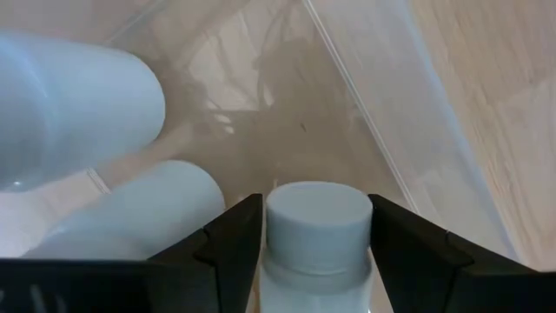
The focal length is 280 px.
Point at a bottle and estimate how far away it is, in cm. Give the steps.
Pixel: (315, 268)
Opposite edges: (266, 246), (368, 248)
Size in the image = sqrt((368 - 266)**2 + (248 - 246)**2) = 102 px
Physical size ~ 3.3 cm
Depth = focal length * physical size / size in the image = 280 * 3.3 / 102 = 9.1 cm
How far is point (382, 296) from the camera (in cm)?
13.4
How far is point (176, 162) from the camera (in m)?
0.120
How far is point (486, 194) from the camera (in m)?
0.117
